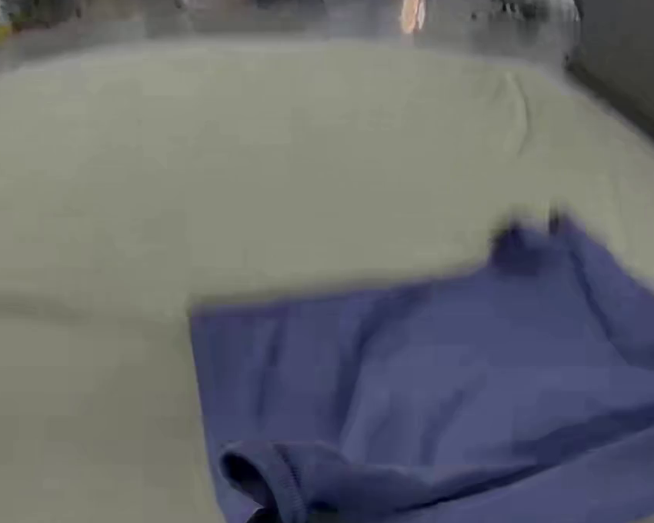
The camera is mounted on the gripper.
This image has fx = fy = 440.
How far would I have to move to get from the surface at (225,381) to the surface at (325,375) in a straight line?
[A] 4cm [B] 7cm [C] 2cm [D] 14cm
B

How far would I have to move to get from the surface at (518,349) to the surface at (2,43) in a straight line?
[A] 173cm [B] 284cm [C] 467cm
C

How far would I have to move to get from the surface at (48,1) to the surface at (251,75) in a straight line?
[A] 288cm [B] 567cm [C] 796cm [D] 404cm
D

